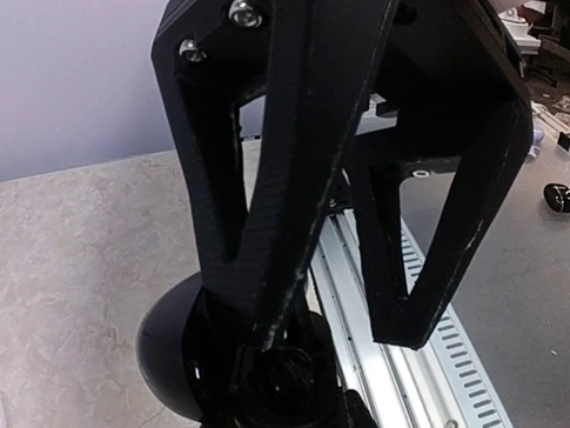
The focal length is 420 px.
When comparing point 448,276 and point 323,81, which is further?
point 448,276

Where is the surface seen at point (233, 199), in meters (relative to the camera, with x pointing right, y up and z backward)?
(-0.011, 0.003, -0.086)

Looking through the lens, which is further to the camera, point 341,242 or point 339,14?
point 341,242

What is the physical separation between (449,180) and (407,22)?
52.3cm

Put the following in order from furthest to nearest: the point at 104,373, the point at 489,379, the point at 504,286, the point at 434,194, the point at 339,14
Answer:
the point at 434,194, the point at 504,286, the point at 104,373, the point at 489,379, the point at 339,14

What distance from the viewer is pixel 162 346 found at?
0.227ft

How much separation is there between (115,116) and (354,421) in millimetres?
748

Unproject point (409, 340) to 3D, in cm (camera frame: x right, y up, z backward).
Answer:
(3.6, -3.6, -11.2)

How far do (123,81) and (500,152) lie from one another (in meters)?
0.701

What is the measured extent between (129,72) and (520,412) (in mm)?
740

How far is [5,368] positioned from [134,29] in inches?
21.73

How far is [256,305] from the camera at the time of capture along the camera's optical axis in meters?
0.071

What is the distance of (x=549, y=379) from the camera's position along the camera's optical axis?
311 mm

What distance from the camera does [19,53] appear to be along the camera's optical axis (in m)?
0.599

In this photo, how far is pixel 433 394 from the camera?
1.054ft

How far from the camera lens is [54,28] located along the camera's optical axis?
0.591m

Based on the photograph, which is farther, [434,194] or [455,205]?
[434,194]

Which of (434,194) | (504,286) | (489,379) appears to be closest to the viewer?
(489,379)

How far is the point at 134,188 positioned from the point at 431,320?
0.570 m

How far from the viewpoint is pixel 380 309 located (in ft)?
0.403

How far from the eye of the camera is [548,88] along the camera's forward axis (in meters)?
2.943

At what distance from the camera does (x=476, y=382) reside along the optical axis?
1.062ft

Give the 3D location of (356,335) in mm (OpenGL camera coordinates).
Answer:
(68, -115, -379)
